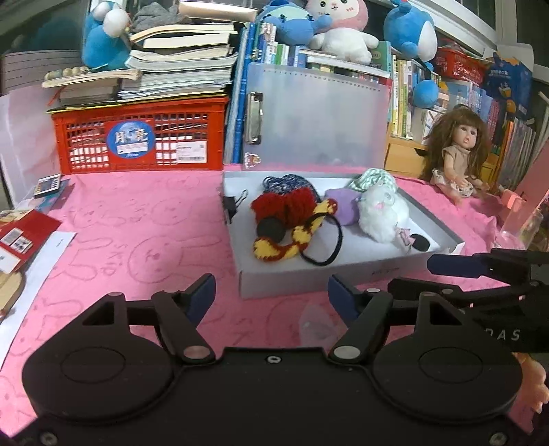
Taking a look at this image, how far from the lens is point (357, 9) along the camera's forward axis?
455 millimetres

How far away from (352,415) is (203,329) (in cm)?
17.6

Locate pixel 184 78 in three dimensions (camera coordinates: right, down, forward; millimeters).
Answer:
(-160, -248, 392)

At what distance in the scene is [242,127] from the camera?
482 mm

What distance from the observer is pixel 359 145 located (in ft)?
1.756

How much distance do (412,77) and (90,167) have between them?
81.5cm

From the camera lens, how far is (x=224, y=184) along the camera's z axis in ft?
1.185

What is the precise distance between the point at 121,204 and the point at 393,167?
0.593 m

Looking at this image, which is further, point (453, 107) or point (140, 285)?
point (453, 107)

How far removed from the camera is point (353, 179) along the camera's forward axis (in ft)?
1.484

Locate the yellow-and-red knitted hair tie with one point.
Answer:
[291,236]

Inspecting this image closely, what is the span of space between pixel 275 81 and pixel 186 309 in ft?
1.496

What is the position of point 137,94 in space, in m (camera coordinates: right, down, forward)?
(-0.246, -0.220, 0.378)

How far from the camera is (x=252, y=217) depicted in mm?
335

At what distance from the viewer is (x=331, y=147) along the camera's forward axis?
0.525 m

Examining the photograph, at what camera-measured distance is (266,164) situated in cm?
49.2

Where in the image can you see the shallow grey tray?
[343,271]

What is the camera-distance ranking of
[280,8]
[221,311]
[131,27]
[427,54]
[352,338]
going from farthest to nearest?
[427,54], [280,8], [131,27], [221,311], [352,338]

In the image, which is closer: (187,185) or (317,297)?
(317,297)
